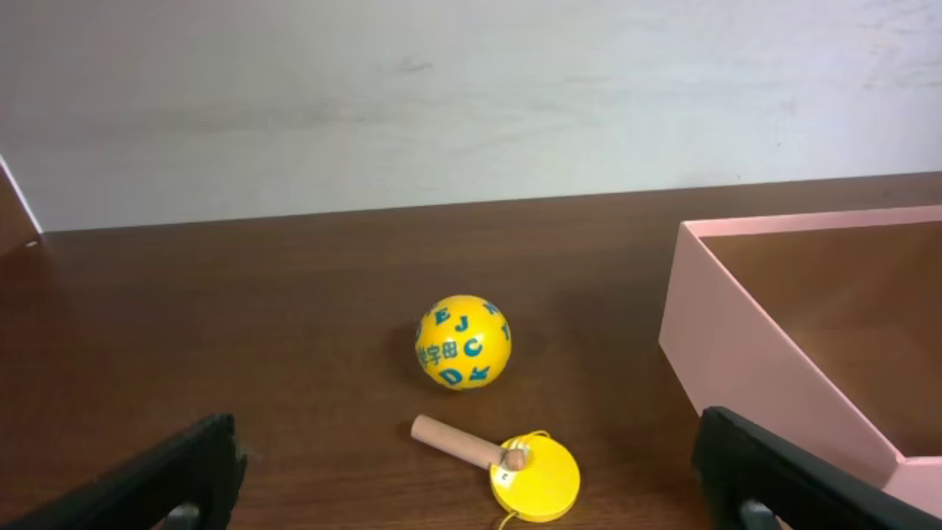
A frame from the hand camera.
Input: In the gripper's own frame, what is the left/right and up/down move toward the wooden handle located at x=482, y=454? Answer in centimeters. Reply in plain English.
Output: To center the wooden handle located at x=482, y=454 on the tool axis, the gripper moves 0.6 cm right and 14.6 cm down.
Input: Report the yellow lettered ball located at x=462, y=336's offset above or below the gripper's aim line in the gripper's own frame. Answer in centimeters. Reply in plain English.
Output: The gripper's vertical error to the yellow lettered ball located at x=462, y=336, expressed in its own frame, is 11.1 cm down.
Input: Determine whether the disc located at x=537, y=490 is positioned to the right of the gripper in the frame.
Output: yes
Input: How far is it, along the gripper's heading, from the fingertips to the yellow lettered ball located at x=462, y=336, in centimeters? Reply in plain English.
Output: Ignoring sideways offset, the yellow lettered ball located at x=462, y=336 is ahead of the fingertips along the gripper's pointing direction by 19.6 cm.
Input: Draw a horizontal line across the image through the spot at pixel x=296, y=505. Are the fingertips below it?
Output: No.
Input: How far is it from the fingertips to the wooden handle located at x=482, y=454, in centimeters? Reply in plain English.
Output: The wooden handle located at x=482, y=454 is located 19.4 cm from the end effector's fingertips.
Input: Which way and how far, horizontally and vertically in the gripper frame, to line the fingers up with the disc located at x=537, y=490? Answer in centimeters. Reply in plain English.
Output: The sideways and vertical offset from the gripper's axis to the disc located at x=537, y=490 is 3.5 cm right and 14.9 cm down.
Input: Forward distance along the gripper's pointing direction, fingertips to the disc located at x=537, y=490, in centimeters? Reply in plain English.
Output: Projected onto the approach axis, the distance from the fingertips to the disc located at x=537, y=490 comes to 10.6 cm.
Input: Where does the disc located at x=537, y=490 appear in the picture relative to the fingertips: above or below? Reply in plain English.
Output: In the picture, the disc located at x=537, y=490 is below the fingertips.
